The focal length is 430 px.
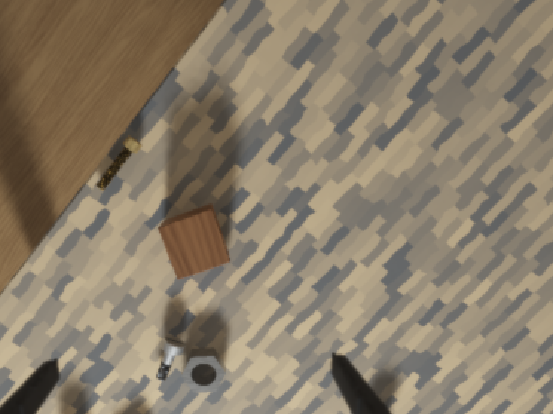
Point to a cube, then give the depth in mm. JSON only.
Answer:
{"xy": [193, 241], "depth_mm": 300}

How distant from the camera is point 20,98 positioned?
1050 millimetres

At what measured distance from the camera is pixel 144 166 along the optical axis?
328 millimetres

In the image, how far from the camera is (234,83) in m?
0.333

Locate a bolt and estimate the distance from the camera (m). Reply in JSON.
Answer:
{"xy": [119, 162], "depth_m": 0.317}

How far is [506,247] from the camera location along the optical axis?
38.0 centimetres

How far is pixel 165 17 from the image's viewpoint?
1.091 metres

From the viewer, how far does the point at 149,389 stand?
346mm

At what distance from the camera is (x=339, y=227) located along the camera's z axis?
357mm

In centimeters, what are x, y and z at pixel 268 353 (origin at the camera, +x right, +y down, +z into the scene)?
(-0.9, 12.6, 35.9)

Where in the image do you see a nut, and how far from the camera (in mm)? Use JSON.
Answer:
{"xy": [204, 380], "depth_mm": 345}

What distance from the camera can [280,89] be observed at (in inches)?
13.35
